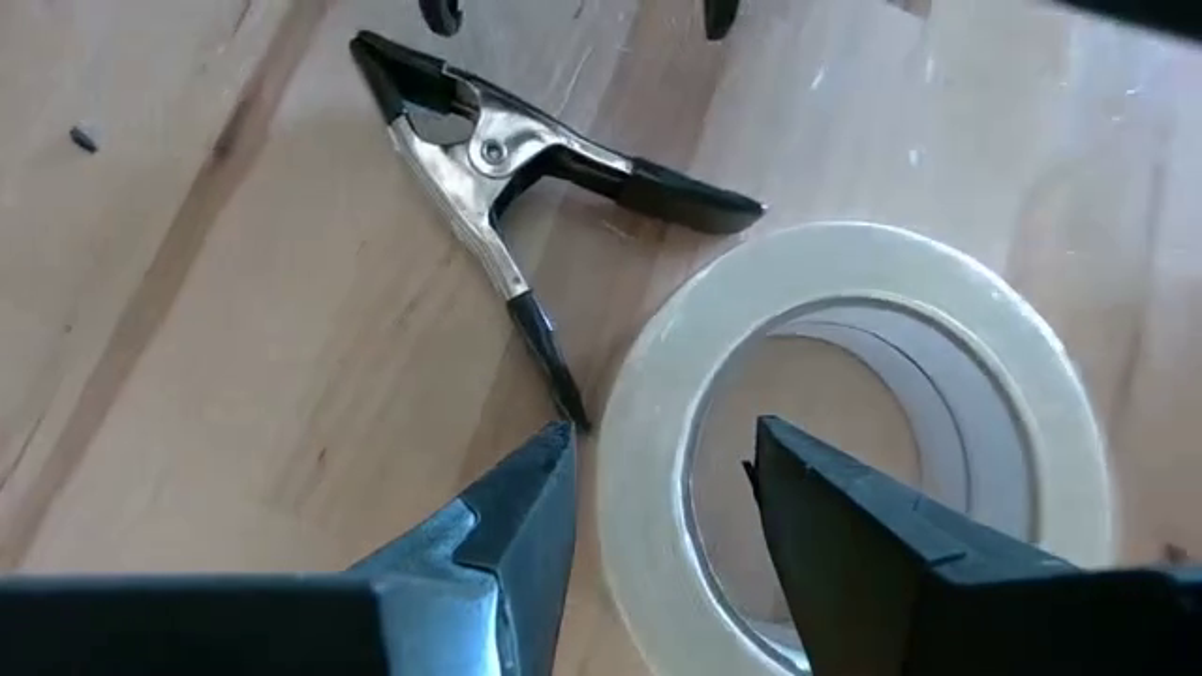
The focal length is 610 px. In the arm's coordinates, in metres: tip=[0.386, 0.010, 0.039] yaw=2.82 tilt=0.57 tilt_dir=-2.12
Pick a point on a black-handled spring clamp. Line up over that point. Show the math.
Black-handled spring clamp: pixel (508, 179)
Going straight down, the gripper lands at: (654, 445)
Offset right in the image ≈ -0.031 m
Offset up in the image ≈ 0.061 m
Image right, in the arm's axes = (cos(yaw), sin(yaw)) = (cos(2.82), sin(2.82)) = (-0.949, 0.316)
Image up, in the arm's axes = (-sin(yaw), cos(yaw)) = (-0.316, -0.949)
Move = offset right × image right + offset up × image up = -0.031 × (-0.949, 0.316) + 0.061 × (-0.316, -0.949) = (0.010, -0.068) m
Target = tip + move = (0.386, 0.010) + (0.010, -0.068) = (0.396, -0.058) m
Distance to move = √(0.010² + (-0.068)²) = 0.069 m
Lined up already (within 0.02 m)? 0.069 ≥ 0.02, so no
